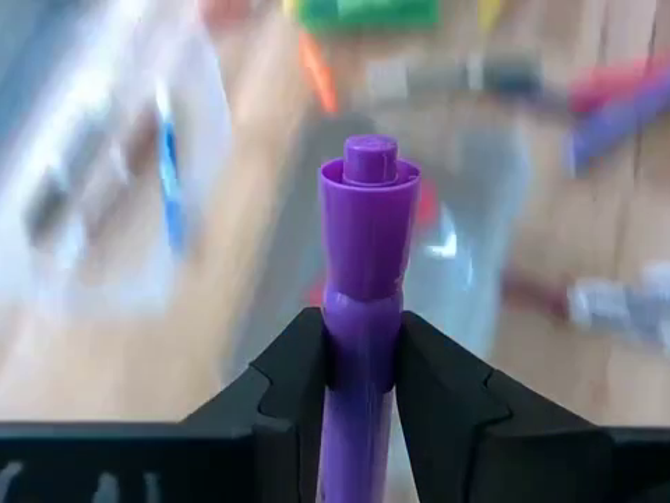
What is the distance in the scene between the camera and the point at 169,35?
1.309 feet

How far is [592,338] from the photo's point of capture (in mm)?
308

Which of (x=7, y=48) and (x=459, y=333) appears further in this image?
(x=7, y=48)

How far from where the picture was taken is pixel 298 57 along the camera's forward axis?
0.385 m

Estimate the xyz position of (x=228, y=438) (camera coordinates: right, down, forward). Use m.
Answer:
(-0.008, 0.014, 0.034)

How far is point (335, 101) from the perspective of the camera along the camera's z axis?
1.215 feet

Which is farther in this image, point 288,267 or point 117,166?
point 117,166

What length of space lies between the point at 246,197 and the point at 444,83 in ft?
0.607

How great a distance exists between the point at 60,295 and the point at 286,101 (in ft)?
0.765

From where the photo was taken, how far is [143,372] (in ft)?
1.039

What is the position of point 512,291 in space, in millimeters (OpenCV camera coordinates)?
(125, 28, 320)

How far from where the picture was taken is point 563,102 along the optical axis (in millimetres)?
360

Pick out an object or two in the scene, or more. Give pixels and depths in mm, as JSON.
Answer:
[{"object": "purple marker", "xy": [362, 239], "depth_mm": 83}]

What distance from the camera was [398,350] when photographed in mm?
93

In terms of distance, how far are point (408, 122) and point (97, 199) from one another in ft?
0.841

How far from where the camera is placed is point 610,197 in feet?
1.103

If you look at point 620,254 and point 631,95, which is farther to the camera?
point 631,95

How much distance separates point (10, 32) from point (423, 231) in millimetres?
410
